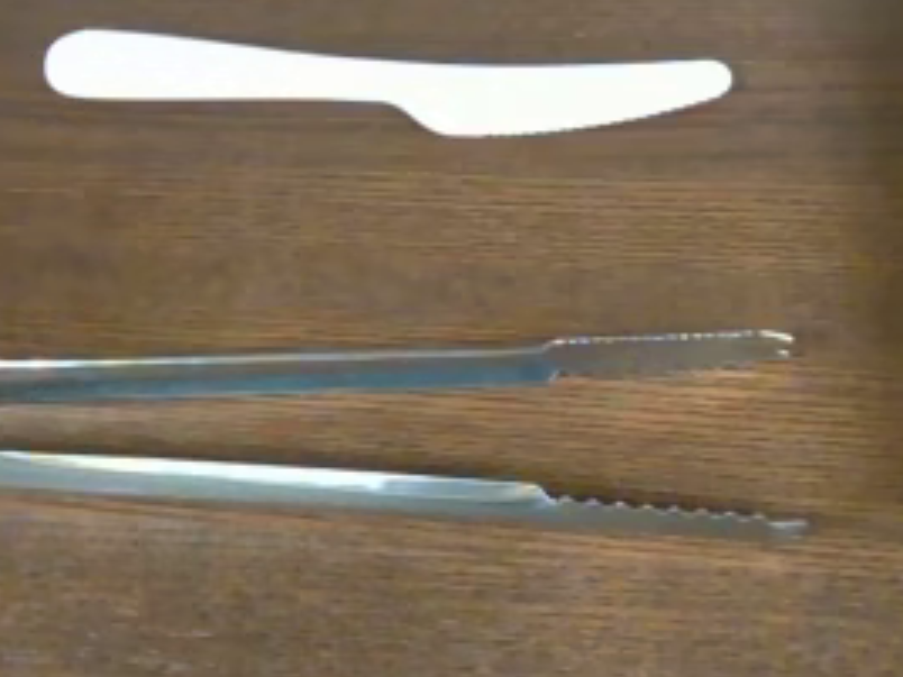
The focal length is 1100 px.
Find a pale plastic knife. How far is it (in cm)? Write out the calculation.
Location: (473, 99)
Endpoints: (44, 71), (690, 104)
Size in the image = √((690 − 44)² + (104 − 71)²) = 647 px
True size ≈ 17.0 cm
Depth = focal length × true size ÷ size in the image = 1100 × 17.0 ÷ 647 = 28.9 cm
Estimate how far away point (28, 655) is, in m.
0.214
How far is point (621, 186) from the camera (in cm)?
25.0
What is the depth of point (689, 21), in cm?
27.1
